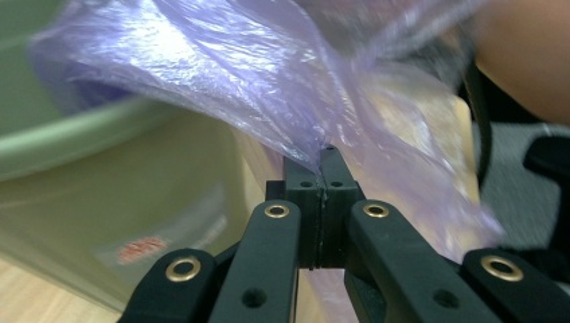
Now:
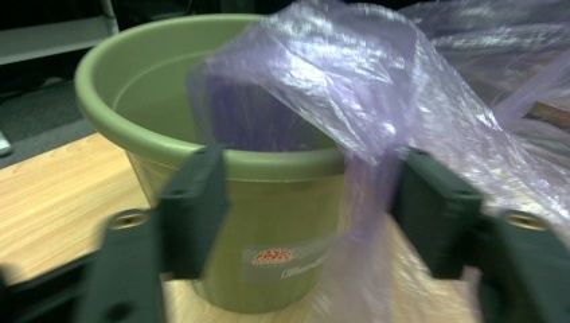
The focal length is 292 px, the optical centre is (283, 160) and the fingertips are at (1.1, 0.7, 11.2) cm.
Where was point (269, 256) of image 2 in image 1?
[135, 251]
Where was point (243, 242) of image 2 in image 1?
[89, 248]
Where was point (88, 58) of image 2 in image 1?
out of view
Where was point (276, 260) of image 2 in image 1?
[148, 252]
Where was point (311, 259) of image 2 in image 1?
[195, 236]
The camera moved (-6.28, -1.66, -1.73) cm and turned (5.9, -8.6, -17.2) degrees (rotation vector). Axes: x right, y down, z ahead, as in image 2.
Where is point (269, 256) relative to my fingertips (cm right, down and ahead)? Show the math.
Match in image 1: (135, 251)
Lens distortion: small
Without the rotation = (135, 251) rotated by (-5.9, 8.6, 17.2) degrees = (159, 237)
Disparity in x = 159 − 269 = -110 px
Pixels from centre = 159 − 283 = -124 px
Depth = (focal length × move right − pixels from centre × move ahead) ÷ disparity = (292 × (-6.28) − (-124) × (-1.73)) ÷ (-110) = (-1833.76 − 214.52) ÷ (-110) = -2048.28 ÷ (-110) = 18.6 cm
Right of the camera = (x − centre x) × depth ÷ focal length = (269 − 283) × 18.6 ÷ 292 = -0.9 cm
Down from the camera = (y − centre y) × depth ÷ focal length = (256 − 160) × 18.6 ÷ 292 = 6.1 cm
Offset = (right, down, depth) − fingertips = (-0.9, 6.1, 18.6) − (1.1, 0.7, 11.2) = (-2.0, 5.4, 7.4) cm
Between the fingers? no
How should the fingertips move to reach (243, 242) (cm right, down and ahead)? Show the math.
Match in image 1: (89, 248)
Lens distortion: small
Without the rotation = (89, 248) rotated by (-5.9, 8.6, 17.2) degrees = (123, 220)
Disparity in x = 123 − 243 = -120 px
Pixels from centre = 123 − 283 = -160 px
Depth = (focal length × move right − pixels from centre × move ahead) ÷ disparity = (292 × (-6.28) − (-160) × (-1.73)) ÷ (-120) = (-1833.76 − 276.8) ÷ (-120) = -2110.56 ÷ (-120) = 17.6 cm
Right of the camera = (x − centre x) × depth ÷ focal length = (243 − 283) × 17.6 ÷ 292 = -2.4 cm
Down from the camera = (y − centre y) × depth ÷ focal length = (242 − 160) × 17.6 ÷ 292 = 4.9 cm
Offset = (right, down, depth) − fingertips = (-2.4, 4.9, 17.6) − (1.1, 0.7, 11.2) = (-3.5, 4.2, 6.4) cm
Between the fingers? no
